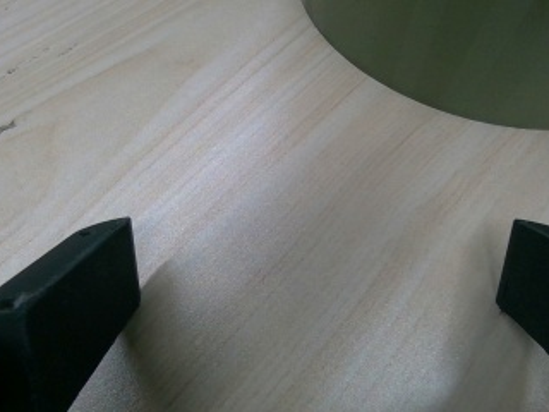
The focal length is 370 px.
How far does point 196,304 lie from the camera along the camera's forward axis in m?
0.098

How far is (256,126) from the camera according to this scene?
124mm

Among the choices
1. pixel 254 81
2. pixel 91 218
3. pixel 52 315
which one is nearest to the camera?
pixel 52 315

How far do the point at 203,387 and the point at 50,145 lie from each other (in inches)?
3.54

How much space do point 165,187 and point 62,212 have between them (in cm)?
3.0

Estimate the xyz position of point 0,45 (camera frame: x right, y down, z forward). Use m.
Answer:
(-0.104, -0.061, 0.143)

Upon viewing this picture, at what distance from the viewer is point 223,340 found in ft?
0.307

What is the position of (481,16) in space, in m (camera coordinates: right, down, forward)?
(0.054, -0.050, 0.095)

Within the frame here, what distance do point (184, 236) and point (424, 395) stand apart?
0.242 feet

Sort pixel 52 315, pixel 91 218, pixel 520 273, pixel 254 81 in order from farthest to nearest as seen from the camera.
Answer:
1. pixel 254 81
2. pixel 91 218
3. pixel 520 273
4. pixel 52 315

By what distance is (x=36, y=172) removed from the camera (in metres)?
0.117

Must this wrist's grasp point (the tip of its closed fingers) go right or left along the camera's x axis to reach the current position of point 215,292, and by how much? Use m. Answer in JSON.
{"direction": "left", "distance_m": 0.028}

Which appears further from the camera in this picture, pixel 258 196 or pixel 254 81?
pixel 254 81

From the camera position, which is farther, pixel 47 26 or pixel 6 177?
pixel 47 26

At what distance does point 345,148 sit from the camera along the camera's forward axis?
119mm

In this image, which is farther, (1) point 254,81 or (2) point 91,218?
(1) point 254,81

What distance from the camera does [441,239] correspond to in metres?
0.104

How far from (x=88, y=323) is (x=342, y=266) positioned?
2.45 inches

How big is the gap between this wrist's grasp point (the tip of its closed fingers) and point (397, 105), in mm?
53

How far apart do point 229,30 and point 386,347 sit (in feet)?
0.411

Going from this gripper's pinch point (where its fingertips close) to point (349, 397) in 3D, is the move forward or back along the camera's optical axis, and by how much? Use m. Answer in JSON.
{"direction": "back", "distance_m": 0.026}

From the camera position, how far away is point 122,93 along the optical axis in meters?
0.131

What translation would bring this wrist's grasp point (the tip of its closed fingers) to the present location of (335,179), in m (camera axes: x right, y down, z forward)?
(0.006, -0.016, 0.001)

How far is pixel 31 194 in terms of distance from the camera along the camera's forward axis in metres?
0.113

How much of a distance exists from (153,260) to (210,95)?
0.061 m

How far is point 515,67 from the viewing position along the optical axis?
103 millimetres

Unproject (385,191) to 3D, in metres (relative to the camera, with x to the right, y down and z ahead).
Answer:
(0.033, -0.004, 0.112)
